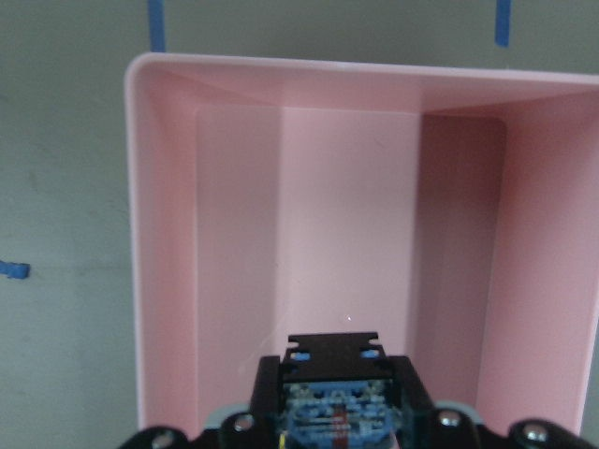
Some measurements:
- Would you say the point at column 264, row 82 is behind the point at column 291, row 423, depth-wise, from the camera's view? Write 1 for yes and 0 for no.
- 1
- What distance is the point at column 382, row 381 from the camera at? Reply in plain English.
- In camera coordinates, the point at column 382, row 381 has a depth of 131 millimeters.
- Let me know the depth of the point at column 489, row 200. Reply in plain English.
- Along the camera's viewing axis, the point at column 489, row 200 is 312 millimeters out.
